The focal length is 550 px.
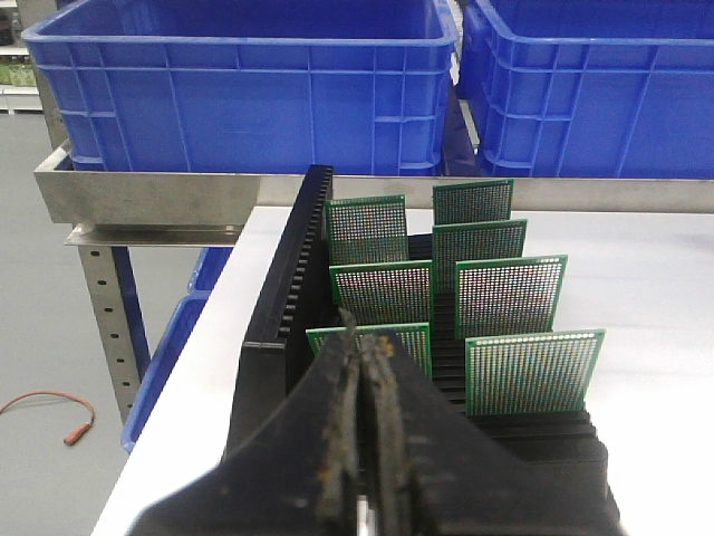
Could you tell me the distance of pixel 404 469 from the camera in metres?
0.065

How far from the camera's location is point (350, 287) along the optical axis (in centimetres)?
33.9

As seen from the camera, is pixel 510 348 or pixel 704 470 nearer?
pixel 510 348

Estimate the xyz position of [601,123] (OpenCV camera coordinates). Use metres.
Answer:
(0.242, -0.121, 0.551)

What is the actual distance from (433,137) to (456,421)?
1.691 ft

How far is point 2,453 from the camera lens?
115.0 cm

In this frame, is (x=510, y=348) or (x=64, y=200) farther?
(x=64, y=200)

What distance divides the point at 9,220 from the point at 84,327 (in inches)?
33.97

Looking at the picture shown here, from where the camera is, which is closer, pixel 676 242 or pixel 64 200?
pixel 676 242

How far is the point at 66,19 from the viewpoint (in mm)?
589

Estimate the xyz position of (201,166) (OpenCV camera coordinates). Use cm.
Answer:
(-17.0, -8.5, 59.7)

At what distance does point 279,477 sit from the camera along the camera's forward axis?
2.46 inches

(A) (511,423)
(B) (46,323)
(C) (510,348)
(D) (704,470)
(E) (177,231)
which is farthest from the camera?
(B) (46,323)

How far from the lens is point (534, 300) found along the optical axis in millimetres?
332

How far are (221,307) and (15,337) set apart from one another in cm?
132.4

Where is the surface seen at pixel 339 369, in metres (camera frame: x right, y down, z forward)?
(-0.003, 0.021, 0.095)

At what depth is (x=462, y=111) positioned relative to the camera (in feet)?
2.415

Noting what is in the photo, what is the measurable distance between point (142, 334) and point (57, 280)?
1.037 m

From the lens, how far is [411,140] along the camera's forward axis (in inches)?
22.45

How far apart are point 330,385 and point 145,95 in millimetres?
536

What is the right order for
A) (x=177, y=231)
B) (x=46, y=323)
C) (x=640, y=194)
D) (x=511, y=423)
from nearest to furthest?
1. (x=511, y=423)
2. (x=640, y=194)
3. (x=177, y=231)
4. (x=46, y=323)

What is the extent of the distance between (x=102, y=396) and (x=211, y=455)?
111.6 cm

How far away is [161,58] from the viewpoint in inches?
20.80
